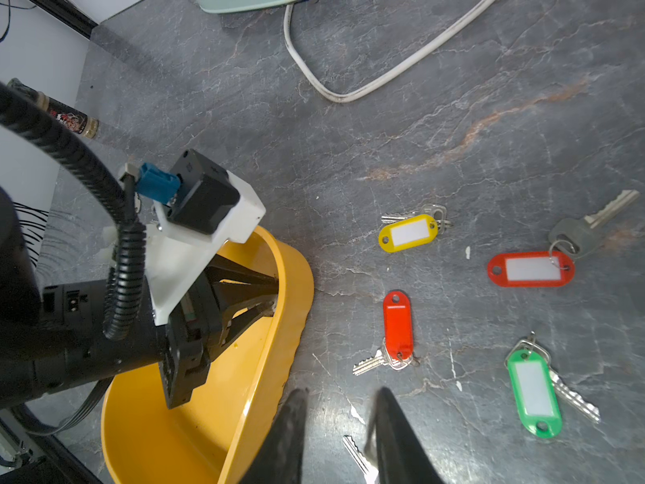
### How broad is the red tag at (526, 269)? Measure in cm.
2.2 cm

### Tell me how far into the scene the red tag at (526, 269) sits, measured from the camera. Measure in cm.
18.5 cm

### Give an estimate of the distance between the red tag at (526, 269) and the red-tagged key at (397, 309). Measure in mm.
94 mm

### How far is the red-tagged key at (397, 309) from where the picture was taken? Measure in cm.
21.8 cm

